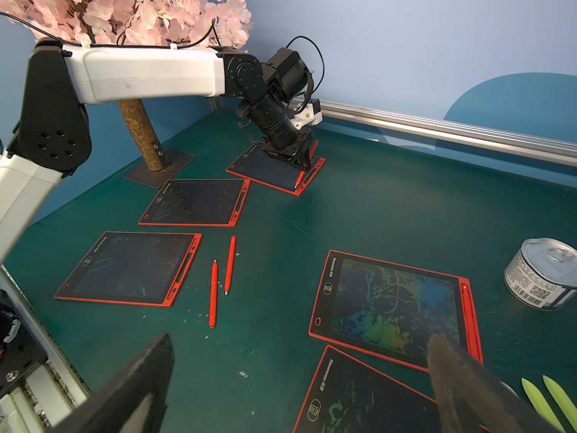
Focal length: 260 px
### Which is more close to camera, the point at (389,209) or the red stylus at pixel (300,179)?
The point at (389,209)

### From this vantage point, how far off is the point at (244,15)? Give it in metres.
About 0.464 meters

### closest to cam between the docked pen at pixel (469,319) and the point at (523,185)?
The docked pen at pixel (469,319)

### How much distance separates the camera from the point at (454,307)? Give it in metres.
About 0.390 meters

